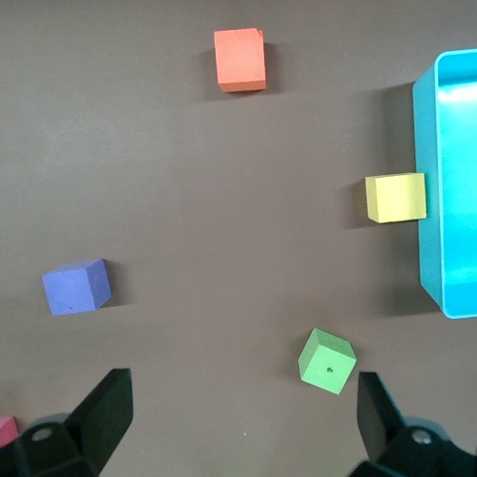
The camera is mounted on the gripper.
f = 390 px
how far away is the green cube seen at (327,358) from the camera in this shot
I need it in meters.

0.543 meters

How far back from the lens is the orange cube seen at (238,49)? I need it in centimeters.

46.8 centimeters

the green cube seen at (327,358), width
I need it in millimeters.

78 millimeters

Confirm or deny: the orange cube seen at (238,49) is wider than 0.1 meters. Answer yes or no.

no

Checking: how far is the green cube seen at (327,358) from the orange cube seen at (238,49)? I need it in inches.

16.7 inches

